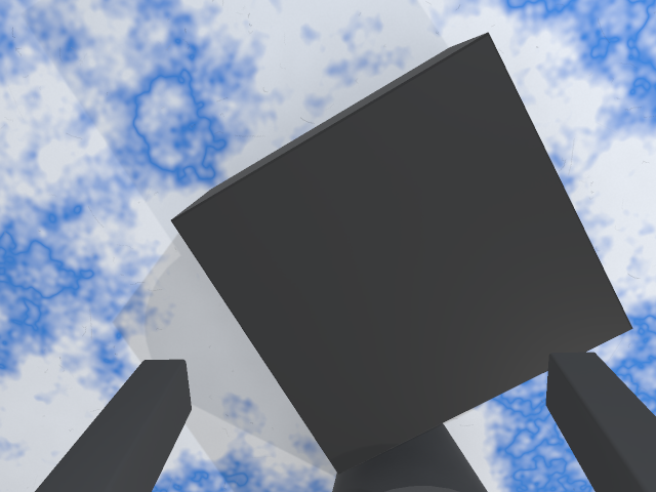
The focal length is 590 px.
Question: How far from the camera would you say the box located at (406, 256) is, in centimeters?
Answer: I'd estimate 19.5 centimeters.

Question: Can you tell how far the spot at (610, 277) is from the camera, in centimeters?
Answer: It's 26.4 centimeters away.

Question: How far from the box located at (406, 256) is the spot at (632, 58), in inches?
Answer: roughly 5.3 inches

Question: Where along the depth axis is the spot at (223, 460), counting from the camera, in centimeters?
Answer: Looks like 29.1 centimeters.

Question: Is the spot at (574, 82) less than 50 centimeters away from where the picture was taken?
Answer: Yes

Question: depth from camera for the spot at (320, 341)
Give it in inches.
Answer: The depth is 8.0 inches.

